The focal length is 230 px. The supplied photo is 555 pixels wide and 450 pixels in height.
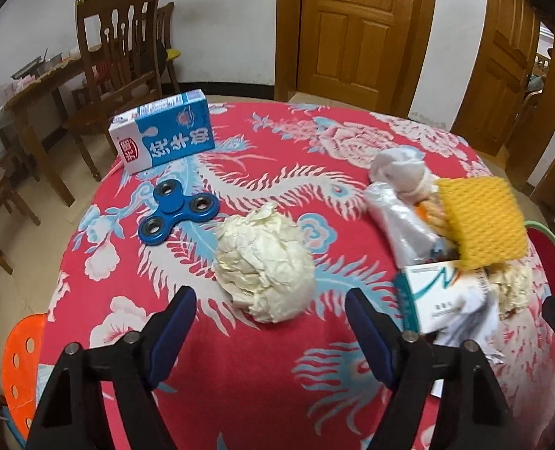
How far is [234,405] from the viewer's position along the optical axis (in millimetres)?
104

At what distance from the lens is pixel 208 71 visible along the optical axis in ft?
5.04

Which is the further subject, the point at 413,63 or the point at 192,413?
the point at 413,63

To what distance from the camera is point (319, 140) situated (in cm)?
26.4

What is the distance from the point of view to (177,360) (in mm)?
117

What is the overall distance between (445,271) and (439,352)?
100 mm

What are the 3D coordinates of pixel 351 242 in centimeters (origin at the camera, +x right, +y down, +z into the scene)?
(5.8, 1.3, 17.5)

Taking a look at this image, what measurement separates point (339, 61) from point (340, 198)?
1.77 meters

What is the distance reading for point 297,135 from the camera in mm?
269

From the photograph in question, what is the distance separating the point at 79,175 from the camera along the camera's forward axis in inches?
43.30

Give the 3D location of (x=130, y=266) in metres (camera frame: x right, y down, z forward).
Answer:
(-0.116, 0.032, 0.156)

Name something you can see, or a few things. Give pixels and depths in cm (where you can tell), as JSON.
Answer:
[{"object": "blue fidget spinner", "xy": [178, 213], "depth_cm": 17.9}, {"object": "crumpled cream paper ball", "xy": [264, 271], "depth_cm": 11.7}, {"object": "clear plastic bag", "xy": [400, 220]}, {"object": "orange stool", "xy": [21, 364]}, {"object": "blue milk carton", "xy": [162, 136], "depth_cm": 21.1}]

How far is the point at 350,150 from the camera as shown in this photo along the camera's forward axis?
0.835 feet

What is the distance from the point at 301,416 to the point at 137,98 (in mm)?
1126

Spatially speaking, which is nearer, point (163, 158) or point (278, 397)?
point (278, 397)

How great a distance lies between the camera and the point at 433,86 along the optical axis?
1.08 meters

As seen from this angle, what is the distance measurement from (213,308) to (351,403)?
4.25 inches

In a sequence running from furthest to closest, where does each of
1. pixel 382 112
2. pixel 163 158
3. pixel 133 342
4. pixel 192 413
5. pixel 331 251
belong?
pixel 382 112
pixel 163 158
pixel 331 251
pixel 192 413
pixel 133 342
